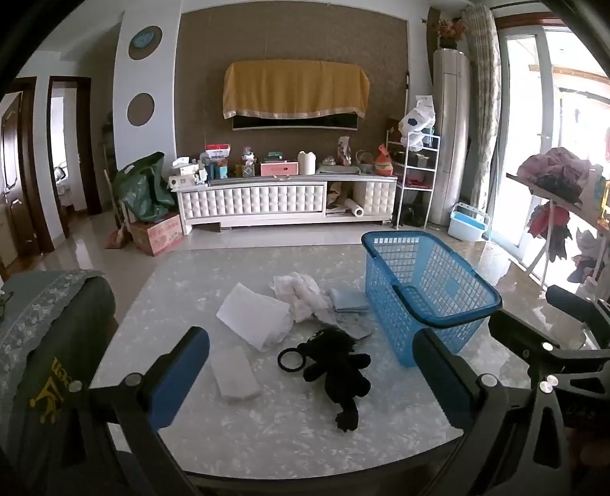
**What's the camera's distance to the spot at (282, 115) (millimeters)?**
Approximately 1619 millimeters.

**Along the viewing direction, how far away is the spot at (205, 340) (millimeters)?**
It's 96 millimeters away.

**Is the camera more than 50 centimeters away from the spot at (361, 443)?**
Nope

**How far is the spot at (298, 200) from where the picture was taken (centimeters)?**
The spot at (298, 200) sits about 169.1 centimeters away.

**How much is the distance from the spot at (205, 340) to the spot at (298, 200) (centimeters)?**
~164.0 centimeters

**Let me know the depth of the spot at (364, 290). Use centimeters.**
I'd estimate 48.1 centimeters.

